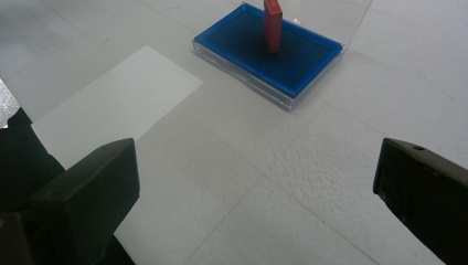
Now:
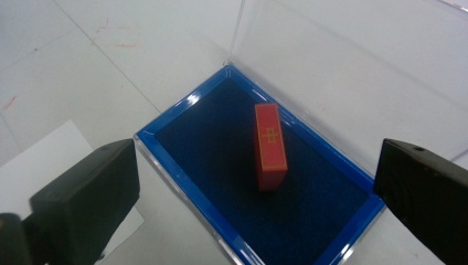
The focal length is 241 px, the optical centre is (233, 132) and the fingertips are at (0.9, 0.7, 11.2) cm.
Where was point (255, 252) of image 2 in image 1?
[271, 76]
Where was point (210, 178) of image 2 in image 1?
[240, 51]
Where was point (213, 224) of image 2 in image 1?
[246, 69]
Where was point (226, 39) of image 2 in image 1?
out of view
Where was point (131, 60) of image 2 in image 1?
[179, 14]
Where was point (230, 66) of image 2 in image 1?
[244, 4]
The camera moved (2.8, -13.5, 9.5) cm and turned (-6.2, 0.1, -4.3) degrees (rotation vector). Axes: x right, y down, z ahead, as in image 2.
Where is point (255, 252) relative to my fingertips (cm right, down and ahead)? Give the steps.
In image 1: (271, 76)
Lens distortion: small
Corrected for the turn = (271, 76) rotated by (6.2, -0.1, 4.3) degrees = (277, 51)
Disparity in y = 51 − 252 = -201 px
Pixels from centre = 51 − 132 = -81 px
Depth = (focal length × move down − pixels from centre × move ahead) / disparity = (241 × (-13.5) − (-81) × 9.5) / (-201) = (-3253.5 − (-769.5)) / (-201) = -2484 / (-201) = 12.4 cm
Right of the camera = (x − centre x) × depth / focal length = (255 − 233) × 12.4 / 241 = 1.1 cm
Down from the camera = (y − centre y) × depth / focal length = (252 − 132) × 12.4 / 241 = 6.2 cm
Offset = (right, down, depth) − fingertips = (1.1, 6.2, 12.4) − (0.9, 0.7, 11.2) = (0.2, 5.5, 1.2) cm
Is that point where the fingertips would close? no
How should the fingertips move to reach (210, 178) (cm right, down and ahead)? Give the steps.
In image 1: (240, 51)
Lens distortion: small
Corrected for the turn = (240, 51) rotated by (6.2, -0.1, 4.3) degrees = (247, 22)
Disparity in y = 22 − 178 = -156 px
Pixels from centre = 22 − 132 = -110 px
Depth = (focal length × move down − pixels from centre × move ahead) / disparity = (241 × (-13.5) − (-110) × 9.5) / (-156) = (-3253.5 − (-1045)) / (-156) = -2208.5 / (-156) = 14.2 cm
Right of the camera = (x − centre x) × depth / focal length = (210 − 233) × 14.2 / 241 = -1.4 cm
Down from the camera = (y − centre y) × depth / focal length = (178 − 132) × 14.2 / 241 = 2.7 cm
Offset = (right, down, depth) − fingertips = (-1.4, 2.7, 14.2) − (0.9, 0.7, 11.2) = (-2.3, 2.0, 3.0) cm
Is that point where the fingertips would close? no
